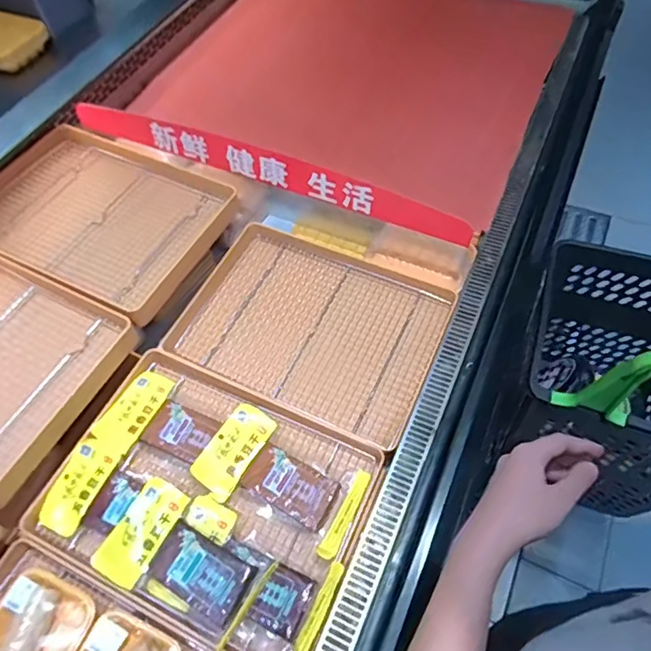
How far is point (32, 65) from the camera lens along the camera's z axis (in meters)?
0.863

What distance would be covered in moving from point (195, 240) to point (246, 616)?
582 millimetres

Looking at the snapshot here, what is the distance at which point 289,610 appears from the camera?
1.999 feet

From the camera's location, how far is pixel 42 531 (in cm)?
67.8

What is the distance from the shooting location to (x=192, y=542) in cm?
64.0

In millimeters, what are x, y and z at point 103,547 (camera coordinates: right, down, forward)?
(-272, 272, 633)

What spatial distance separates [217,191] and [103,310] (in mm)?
308

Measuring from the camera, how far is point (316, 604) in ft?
2.002

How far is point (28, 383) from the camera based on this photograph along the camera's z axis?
2.440ft

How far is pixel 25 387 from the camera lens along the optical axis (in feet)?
2.427

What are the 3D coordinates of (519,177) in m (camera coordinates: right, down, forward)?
(0.431, -0.329, 1.147)

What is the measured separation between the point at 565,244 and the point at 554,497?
830 millimetres

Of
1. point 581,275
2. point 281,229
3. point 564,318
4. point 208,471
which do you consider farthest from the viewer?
point 564,318

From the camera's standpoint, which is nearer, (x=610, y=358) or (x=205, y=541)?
(x=205, y=541)

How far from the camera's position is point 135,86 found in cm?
112.3

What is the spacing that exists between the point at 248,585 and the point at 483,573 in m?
0.345

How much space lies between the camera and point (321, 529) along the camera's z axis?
663 millimetres

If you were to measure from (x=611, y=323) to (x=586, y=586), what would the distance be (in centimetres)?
59.7

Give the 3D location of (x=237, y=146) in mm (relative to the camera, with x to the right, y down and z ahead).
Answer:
(-145, -295, 849)

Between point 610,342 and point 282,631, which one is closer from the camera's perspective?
point 282,631

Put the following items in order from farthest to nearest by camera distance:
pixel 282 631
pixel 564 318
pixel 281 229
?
pixel 564 318 → pixel 281 229 → pixel 282 631

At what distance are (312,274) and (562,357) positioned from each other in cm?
75.2

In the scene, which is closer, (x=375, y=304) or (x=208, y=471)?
(x=208, y=471)
